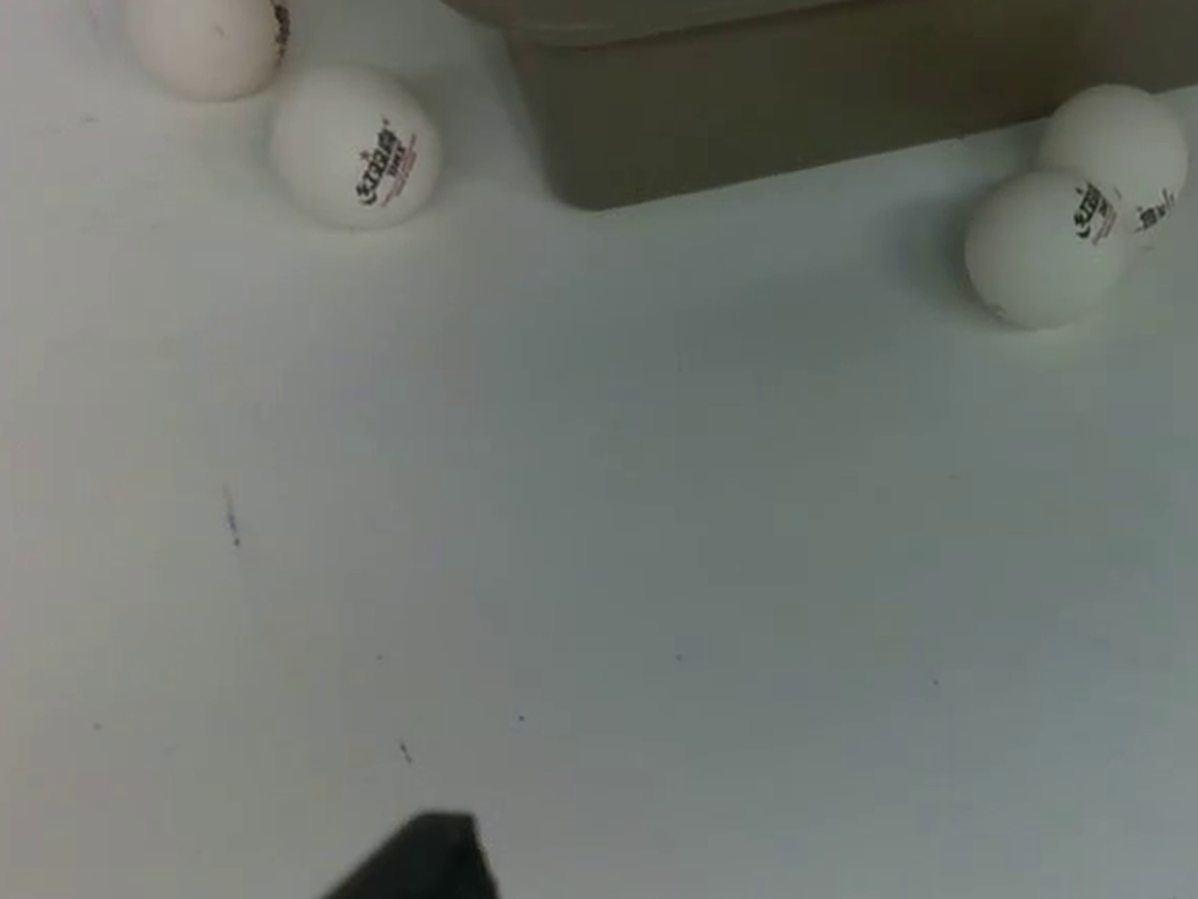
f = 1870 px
**Check whether the width of the white ball at pixel (351, 144) is under 0.9 in.**
No.

**What is the distance between the camera and the white ball at pixel (351, 144) in inches?**
Approx. 17.8 in.

